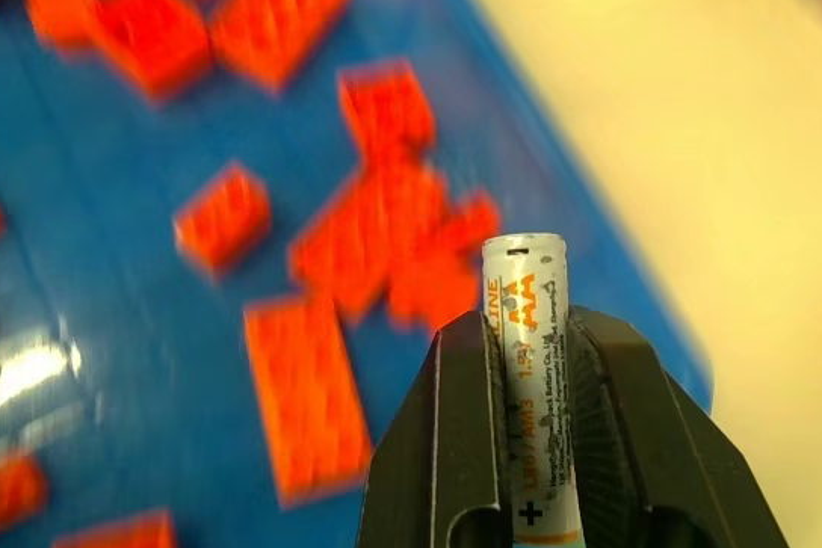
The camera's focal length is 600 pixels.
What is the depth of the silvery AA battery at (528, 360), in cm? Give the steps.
Real size ≈ 4.6 cm
Edges: (522, 233), (538, 543)
Size in the image = √((538 − 522)² + (543 − 233)²) = 310 px
Depth = focal length × real size / size in the image = 600 × 4.6 / 310 = 8.9 cm
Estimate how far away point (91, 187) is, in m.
0.207
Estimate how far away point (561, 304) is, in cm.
9.3
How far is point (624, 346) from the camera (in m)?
0.077
